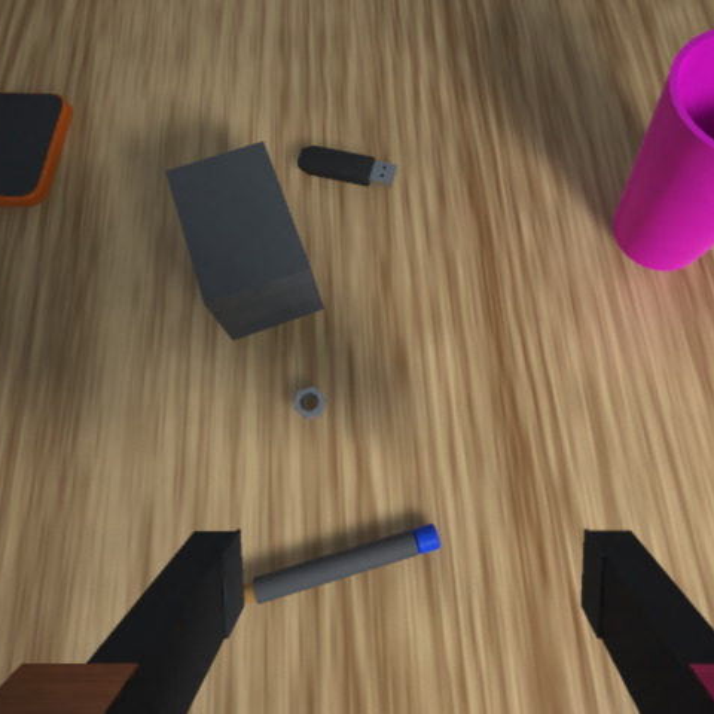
What is the two-direction offset between the gripper axis and the block (cm)? Round it. Count right and up as positive. -7, 10
Across and up/down, how far is the USB stick from where the TCP is pointing (cm)? Round it. Count right and up as positive. -3, 14
Fingertips: closer than 3cm to the pen? no
What is the two-direction offset between the gripper axis and the nut (cm)? Round it. Count right and up as positive. -5, 3
From where the fingers are now, what move reaches the point at (91, 336)? Give all three directions. Report lengths in cm. Round it. Positive means right and up and forward. -15, 5, 12
What offset, measured in the gripper's frame, separates the fingertips from the point at (571, 82) (cm)? Round it. Count right and up and forward as positive. 9, 19, 19
Approach-axis distance from fingertips to the block, please. Report lengths in cm. Round it. 10
